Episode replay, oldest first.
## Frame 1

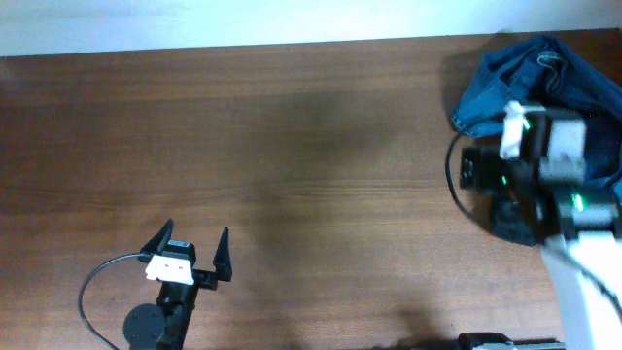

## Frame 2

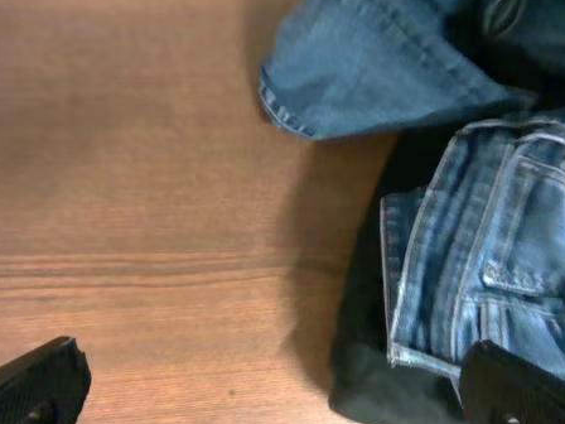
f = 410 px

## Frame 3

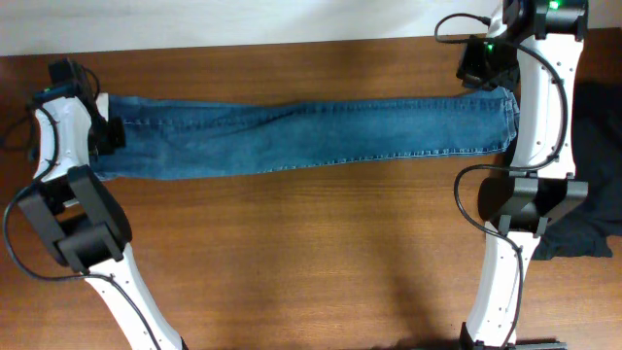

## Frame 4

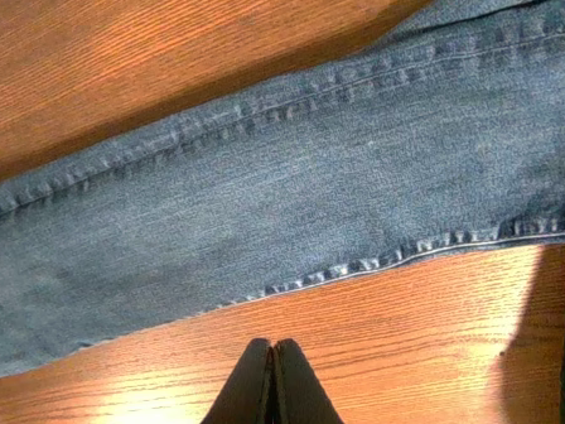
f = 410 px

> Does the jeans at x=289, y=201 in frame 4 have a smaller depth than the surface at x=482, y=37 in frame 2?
Yes.
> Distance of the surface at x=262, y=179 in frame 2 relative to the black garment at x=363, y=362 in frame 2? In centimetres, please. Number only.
17.6
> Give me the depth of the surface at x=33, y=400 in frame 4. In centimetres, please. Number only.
38.7
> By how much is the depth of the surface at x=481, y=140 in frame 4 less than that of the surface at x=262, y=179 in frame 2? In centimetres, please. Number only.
12.7
